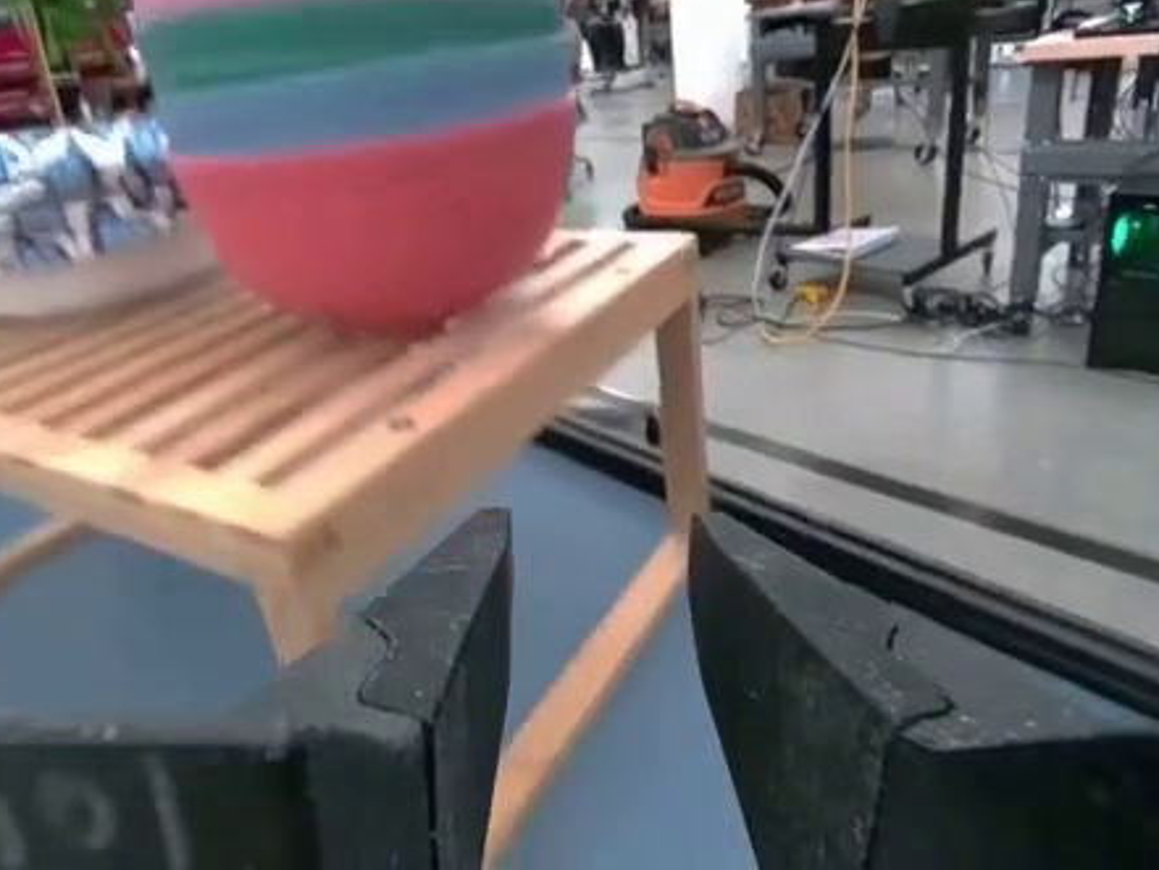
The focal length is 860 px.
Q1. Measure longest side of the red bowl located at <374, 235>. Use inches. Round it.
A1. approximately 5 in

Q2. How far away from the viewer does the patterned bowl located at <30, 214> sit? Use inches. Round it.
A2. approximately 14 in

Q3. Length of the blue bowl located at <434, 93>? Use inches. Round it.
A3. approximately 5 in

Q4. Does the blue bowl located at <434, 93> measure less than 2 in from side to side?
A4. yes

